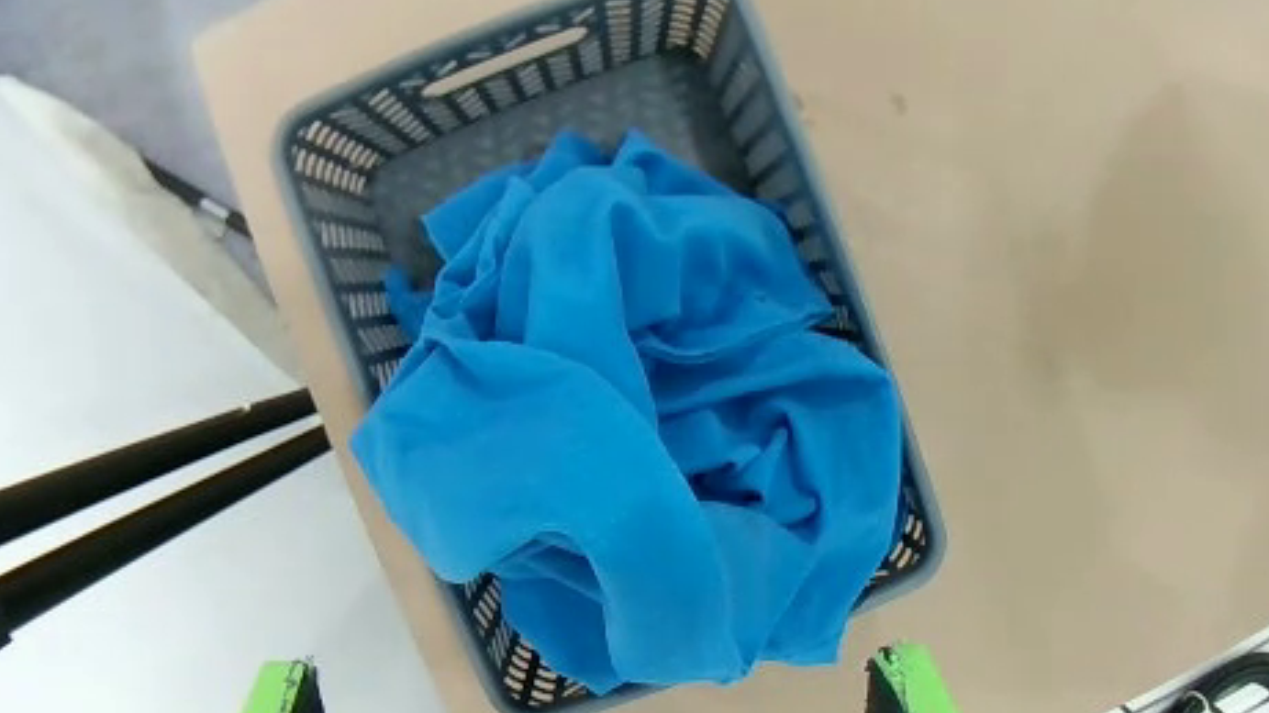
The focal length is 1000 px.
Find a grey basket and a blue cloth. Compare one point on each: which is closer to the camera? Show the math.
Grey basket: at (659, 53), depth ≈ 52.5 cm
Blue cloth: at (620, 425), depth ≈ 31.1 cm
Depths: 31.1 < 52.5
Closer: blue cloth
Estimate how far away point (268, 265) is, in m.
0.538
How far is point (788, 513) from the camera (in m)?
0.391
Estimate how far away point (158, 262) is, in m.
1.297
